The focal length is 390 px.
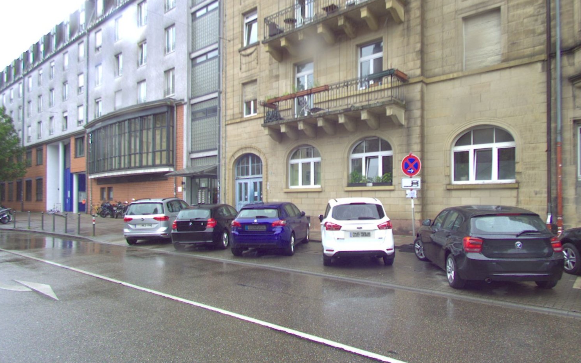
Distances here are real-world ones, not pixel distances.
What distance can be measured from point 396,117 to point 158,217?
354 inches

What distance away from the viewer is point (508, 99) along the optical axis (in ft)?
40.1

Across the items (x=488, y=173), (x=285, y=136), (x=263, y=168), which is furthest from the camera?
(x=263, y=168)

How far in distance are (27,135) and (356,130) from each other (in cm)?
4423

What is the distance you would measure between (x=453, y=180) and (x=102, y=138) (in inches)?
1009

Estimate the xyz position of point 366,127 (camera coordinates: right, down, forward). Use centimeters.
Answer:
(292, -203, 1507)

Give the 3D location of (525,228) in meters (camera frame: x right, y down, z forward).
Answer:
(3.78, 0.72, 6.23)

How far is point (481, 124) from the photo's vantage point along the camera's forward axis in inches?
505

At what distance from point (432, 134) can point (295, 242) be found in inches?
255

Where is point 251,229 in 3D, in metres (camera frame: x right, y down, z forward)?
(-1.04, 1.25, 10.47)

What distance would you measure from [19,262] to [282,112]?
11.6 meters

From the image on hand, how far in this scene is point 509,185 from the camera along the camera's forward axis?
39.5 feet

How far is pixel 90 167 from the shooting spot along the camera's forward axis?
31.3 meters

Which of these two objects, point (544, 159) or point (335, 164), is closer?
point (544, 159)

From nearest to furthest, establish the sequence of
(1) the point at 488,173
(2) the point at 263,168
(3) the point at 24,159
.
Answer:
(1) the point at 488,173
(2) the point at 263,168
(3) the point at 24,159

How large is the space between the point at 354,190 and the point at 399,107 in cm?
352

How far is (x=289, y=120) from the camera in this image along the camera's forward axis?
1761cm

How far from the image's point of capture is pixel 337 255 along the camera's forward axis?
8664mm

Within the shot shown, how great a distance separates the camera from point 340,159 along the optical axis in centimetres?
1582

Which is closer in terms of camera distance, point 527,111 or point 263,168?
point 527,111

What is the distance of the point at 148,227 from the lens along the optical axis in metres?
13.7

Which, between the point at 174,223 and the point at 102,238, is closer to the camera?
the point at 174,223

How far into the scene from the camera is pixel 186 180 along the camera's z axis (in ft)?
78.1
